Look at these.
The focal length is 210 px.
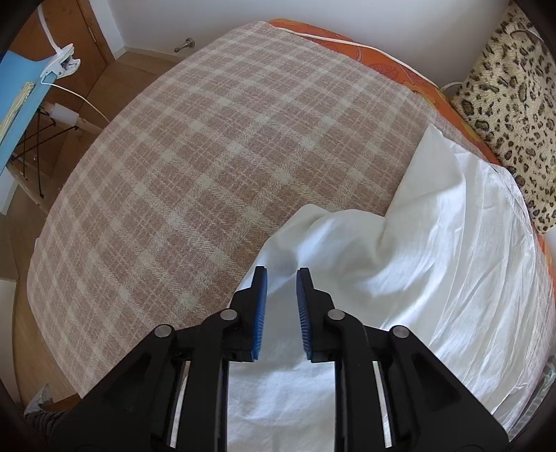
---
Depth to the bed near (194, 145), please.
17.8 cm
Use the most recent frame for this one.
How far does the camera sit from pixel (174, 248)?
15.3 cm
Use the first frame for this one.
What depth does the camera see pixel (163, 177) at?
16.9 cm
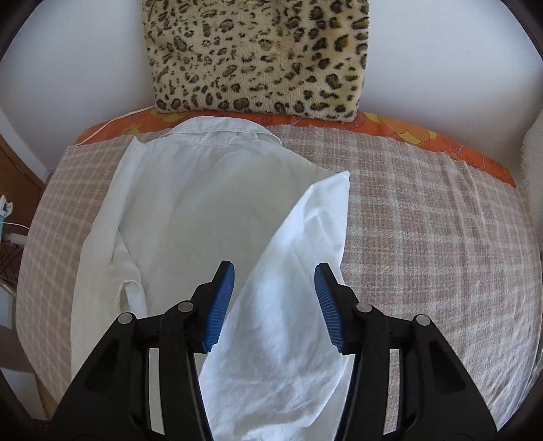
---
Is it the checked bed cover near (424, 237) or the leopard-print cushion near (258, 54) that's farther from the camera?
the leopard-print cushion
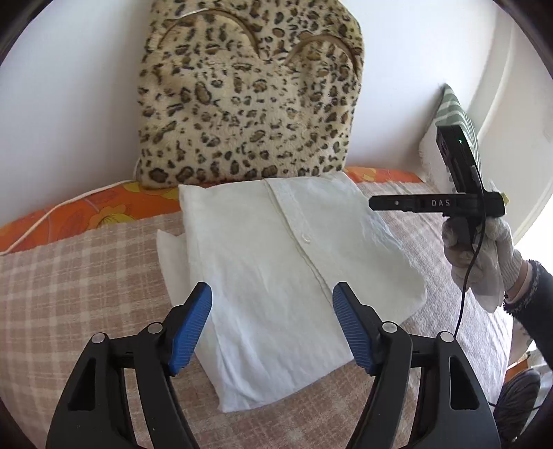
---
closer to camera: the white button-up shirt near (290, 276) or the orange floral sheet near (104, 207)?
the white button-up shirt
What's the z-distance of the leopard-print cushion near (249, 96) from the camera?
25.5 cm
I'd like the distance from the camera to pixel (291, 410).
12.5 cm
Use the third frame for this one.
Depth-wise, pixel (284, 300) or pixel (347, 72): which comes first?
pixel (284, 300)
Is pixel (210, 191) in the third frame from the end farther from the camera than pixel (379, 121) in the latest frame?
no
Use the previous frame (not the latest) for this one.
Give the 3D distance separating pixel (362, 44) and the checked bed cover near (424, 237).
26.1 cm
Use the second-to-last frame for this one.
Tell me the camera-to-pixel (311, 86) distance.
25.2 cm
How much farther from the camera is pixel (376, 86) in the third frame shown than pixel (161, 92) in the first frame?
19.9 cm
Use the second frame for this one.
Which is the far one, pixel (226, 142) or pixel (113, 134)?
pixel (113, 134)
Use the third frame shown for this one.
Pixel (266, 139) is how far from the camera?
29.8 cm
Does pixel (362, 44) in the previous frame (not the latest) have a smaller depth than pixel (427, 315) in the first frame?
no
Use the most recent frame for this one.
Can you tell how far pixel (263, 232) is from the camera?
20.0 cm
